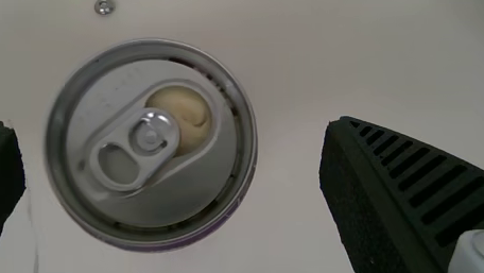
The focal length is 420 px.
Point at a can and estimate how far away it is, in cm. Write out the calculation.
Pixel: (152, 133)
Edges: (150, 39), (150, 251)
Size in the image = 251 - 39 = 212 px
Real size ≈ 5.5 cm
Distance = focal length × real size / size in the image = 420 × 5.5 / 212 = 10.9 cm
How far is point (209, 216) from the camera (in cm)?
10.2
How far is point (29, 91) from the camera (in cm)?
26.4
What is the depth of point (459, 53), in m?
0.285
